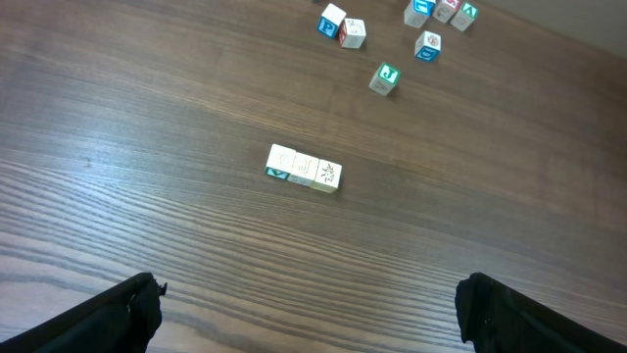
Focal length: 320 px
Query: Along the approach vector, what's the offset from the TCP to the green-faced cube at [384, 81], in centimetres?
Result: about 40.2 centimetres
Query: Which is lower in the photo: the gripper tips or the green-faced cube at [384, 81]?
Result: the gripper tips
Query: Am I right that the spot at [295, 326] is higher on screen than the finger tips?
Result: no
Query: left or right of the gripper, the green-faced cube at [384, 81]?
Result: right
